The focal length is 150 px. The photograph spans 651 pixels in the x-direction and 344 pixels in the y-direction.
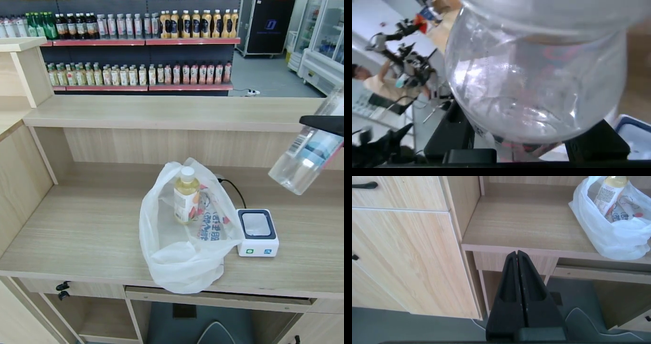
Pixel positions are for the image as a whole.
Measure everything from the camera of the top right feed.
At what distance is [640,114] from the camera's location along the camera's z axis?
14.54 inches

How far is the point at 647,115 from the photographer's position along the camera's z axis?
35.9cm

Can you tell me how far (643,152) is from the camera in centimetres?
28.2

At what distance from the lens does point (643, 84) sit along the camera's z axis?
40.2 centimetres

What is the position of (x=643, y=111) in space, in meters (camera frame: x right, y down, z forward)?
(0.349, 0.070, 0.369)

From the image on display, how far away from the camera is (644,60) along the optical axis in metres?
0.436

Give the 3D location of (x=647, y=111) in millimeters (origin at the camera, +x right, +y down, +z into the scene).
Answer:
(354, 70, 364)

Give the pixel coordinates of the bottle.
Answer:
(539, 80)

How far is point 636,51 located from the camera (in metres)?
0.462

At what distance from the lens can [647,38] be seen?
0.446 meters

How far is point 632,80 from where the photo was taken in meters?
0.425
